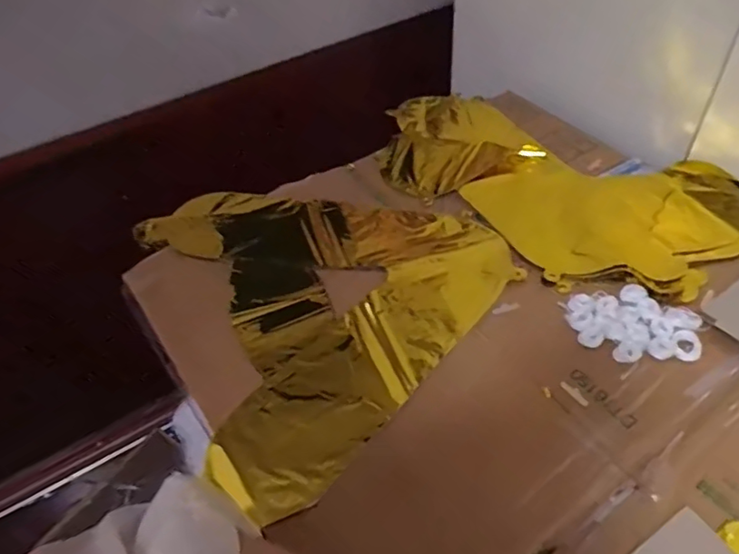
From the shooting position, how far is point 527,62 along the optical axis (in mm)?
1026

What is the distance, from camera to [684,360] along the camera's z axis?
50.4 cm

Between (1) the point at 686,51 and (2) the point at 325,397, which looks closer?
(2) the point at 325,397

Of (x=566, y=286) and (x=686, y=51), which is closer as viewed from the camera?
(x=566, y=286)

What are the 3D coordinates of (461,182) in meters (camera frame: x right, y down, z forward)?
(0.107, -0.111, 0.675)

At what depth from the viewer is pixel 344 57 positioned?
1.055 metres

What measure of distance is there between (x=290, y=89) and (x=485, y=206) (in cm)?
50.8

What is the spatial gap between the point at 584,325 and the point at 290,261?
12.13 inches

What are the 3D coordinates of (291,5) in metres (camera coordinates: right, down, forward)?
(-0.144, -0.503, 1.073)

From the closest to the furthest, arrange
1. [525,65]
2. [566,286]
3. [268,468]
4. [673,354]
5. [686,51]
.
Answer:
[268,468], [673,354], [566,286], [686,51], [525,65]

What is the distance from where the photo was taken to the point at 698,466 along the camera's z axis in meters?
0.443

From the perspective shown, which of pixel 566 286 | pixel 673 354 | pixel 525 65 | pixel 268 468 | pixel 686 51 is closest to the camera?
pixel 268 468

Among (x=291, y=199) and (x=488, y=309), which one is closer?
(x=488, y=309)

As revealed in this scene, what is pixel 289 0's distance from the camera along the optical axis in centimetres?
105.9

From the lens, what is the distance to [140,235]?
673mm

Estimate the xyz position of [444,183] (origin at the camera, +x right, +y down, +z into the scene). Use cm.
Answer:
(8.7, -10.8, 67.4)

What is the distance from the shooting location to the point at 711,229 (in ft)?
1.992

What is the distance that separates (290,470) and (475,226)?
32.1 centimetres

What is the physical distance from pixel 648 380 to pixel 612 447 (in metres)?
0.073

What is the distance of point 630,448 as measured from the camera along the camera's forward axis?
0.461 meters

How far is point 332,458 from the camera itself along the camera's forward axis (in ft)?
1.535

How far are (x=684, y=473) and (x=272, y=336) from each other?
0.359 m

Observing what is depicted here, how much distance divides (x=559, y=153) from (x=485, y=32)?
378mm
